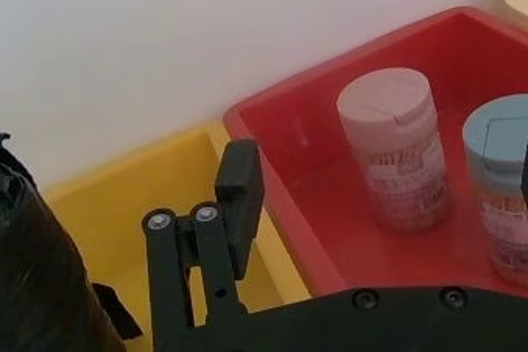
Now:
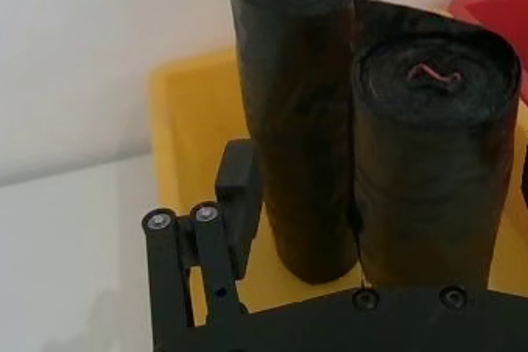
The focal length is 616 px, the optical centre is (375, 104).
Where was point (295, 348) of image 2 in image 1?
on the gripper
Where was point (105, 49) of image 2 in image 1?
out of view
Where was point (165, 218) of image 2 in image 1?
on the gripper
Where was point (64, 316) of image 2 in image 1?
out of view
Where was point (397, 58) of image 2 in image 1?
out of view
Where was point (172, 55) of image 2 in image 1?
out of view
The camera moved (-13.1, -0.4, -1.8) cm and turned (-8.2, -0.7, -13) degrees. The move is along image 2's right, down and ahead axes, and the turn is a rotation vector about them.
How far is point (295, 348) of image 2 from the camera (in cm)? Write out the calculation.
Match in image 1: it moves with the camera, so can't triangulate
Estimated depth ≈ 10.8 cm
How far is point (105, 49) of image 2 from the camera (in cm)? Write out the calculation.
Match in image 1: out of view, so can't triangulate
Estimated depth ≈ 32.9 cm
